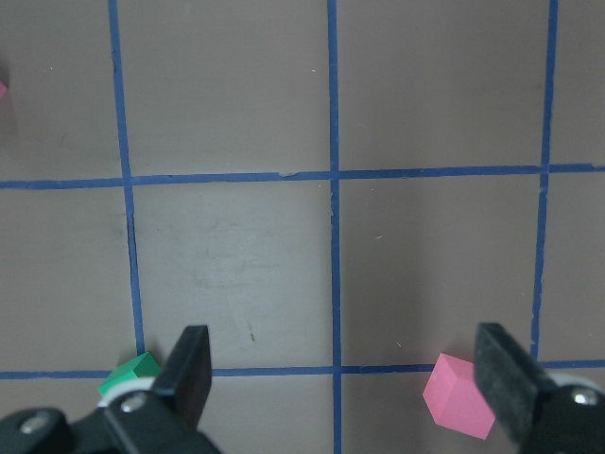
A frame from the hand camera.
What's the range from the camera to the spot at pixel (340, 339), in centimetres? Roughly 53.2 centimetres.
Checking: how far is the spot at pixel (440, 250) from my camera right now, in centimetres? I'd estimate 51.5 centimetres.
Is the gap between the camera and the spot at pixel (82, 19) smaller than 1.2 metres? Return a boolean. True
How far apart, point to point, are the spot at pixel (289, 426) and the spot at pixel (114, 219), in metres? Best guess: 0.327 metres.
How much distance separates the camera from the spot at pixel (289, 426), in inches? It's roughly 21.6 inches from the lens.
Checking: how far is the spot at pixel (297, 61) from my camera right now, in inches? The spot at pixel (297, 61) sits about 19.1 inches away.
